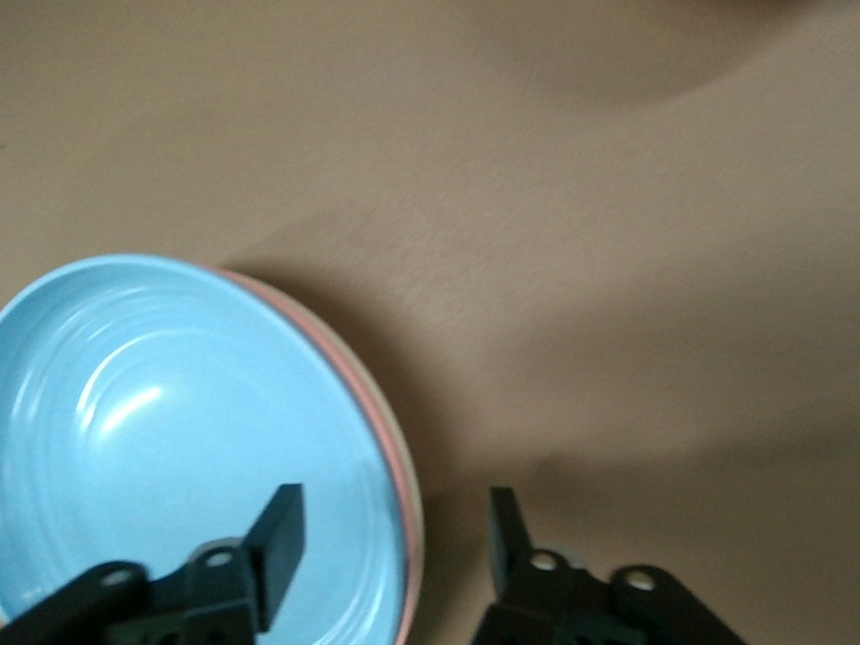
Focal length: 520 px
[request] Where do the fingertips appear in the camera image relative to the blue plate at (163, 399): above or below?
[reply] below
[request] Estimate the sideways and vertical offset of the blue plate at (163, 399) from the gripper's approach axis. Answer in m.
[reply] left 0.105 meters, up 0.020 meters
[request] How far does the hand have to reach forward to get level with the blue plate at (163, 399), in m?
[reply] 0.064 meters
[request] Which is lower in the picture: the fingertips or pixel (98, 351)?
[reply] the fingertips
